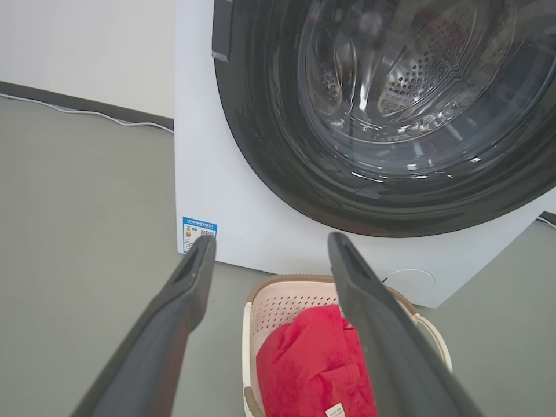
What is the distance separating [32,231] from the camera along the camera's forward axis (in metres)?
0.674

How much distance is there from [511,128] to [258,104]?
360 mm

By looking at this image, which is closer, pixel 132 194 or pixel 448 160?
pixel 448 160

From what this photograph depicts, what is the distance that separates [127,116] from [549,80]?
134.9cm

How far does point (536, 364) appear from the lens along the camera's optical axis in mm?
652

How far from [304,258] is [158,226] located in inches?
16.33

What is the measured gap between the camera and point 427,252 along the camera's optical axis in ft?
1.877

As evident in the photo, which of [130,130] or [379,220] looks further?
[130,130]

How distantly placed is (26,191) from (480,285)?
53.50 inches

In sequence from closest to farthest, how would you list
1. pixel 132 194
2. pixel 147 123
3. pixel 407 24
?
pixel 407 24
pixel 132 194
pixel 147 123

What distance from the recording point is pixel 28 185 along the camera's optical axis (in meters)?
0.795

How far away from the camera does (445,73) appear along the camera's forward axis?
40.5 cm

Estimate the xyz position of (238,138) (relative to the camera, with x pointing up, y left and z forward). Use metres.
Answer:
(0.106, 0.059, 0.432)

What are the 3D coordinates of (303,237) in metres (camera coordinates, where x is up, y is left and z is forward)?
(-0.059, -0.054, 0.584)

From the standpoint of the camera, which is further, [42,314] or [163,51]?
[163,51]

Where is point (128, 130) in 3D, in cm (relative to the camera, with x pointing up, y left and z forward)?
(31.4, 59.9, 114.0)

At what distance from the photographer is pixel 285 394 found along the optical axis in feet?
1.431

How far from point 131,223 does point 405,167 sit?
67.8 centimetres

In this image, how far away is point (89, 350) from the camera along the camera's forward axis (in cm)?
48.0

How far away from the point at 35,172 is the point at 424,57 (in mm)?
1042

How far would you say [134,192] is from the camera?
2.817ft

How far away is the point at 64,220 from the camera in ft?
2.362

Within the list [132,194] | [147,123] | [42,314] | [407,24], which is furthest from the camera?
[147,123]
